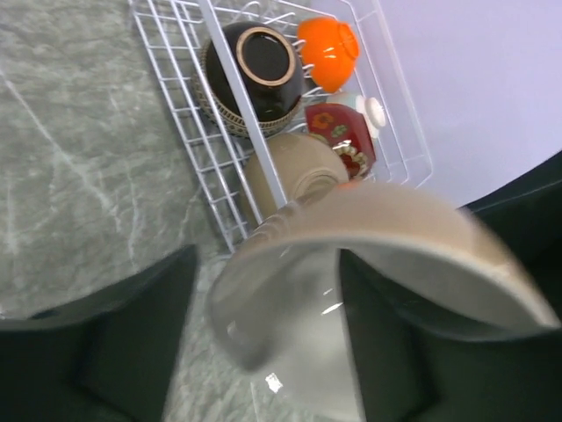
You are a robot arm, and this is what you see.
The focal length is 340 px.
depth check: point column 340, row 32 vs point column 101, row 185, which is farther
point column 340, row 32
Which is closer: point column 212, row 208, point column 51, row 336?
point column 51, row 336
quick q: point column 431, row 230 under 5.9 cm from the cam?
no
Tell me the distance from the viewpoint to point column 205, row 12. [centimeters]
23.8 cm
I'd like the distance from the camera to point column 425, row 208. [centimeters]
9.1 cm
